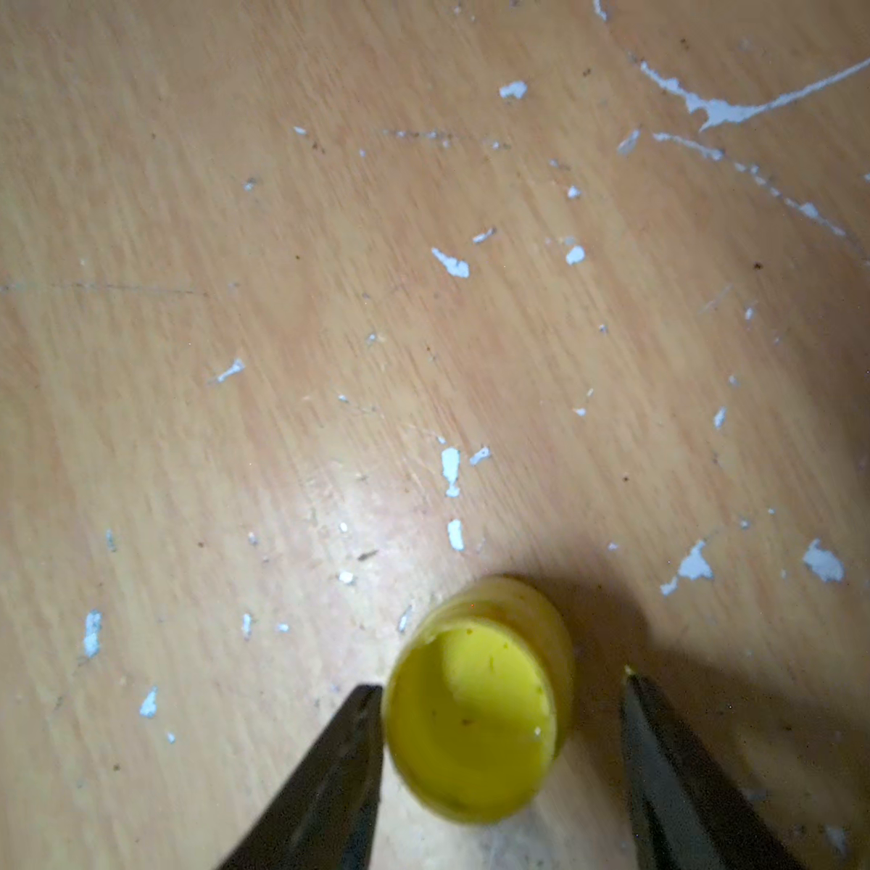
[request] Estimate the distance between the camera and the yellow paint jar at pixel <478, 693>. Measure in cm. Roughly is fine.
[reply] 9
